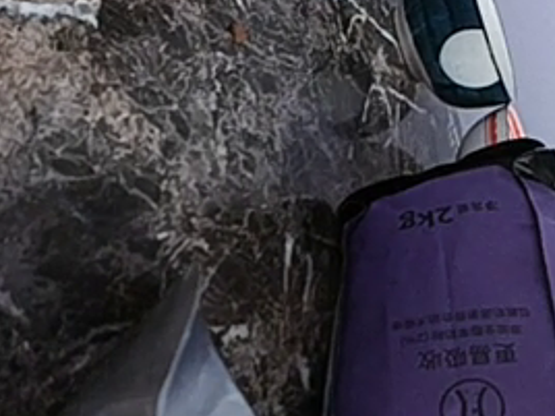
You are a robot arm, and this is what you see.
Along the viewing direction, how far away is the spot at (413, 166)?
It's 43.8 cm away.

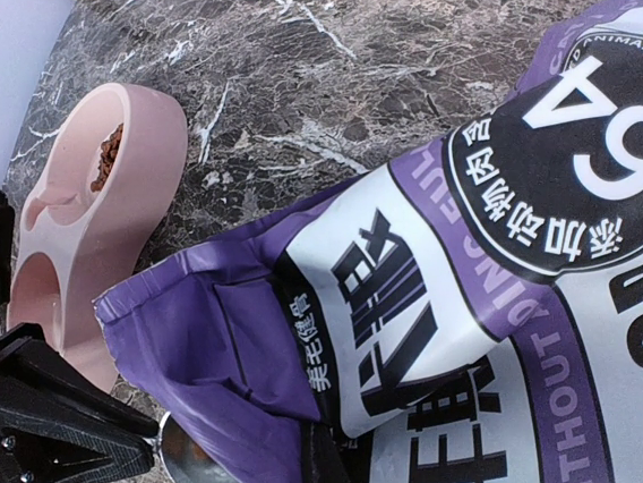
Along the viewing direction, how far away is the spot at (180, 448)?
It's 13.2 cm away.

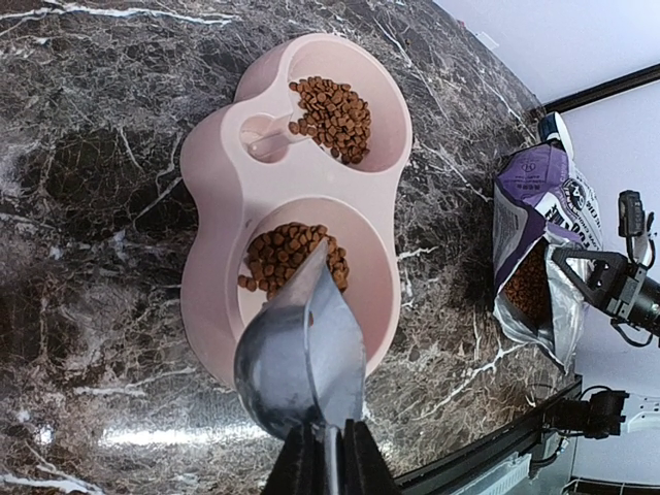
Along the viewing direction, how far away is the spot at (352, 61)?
It's 28.8 cm away.

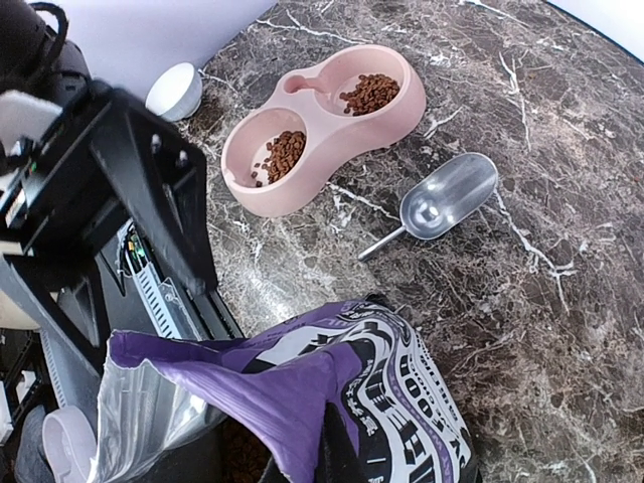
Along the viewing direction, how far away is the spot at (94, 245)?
It's 16.9 cm away.

